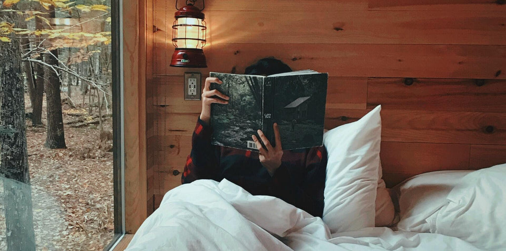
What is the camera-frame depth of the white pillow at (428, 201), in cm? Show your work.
Edge pixels: (397, 229), (473, 170)
True size across the line of sight ≈ 32.6 cm
Apparent size = √((473 − 397)² + (229 − 170)²) = 96 px
Focal length ≈ 420 px
Depth = focal length × true size ÷ apparent size = 420 × 32.6 ÷ 96 = 142.6 cm
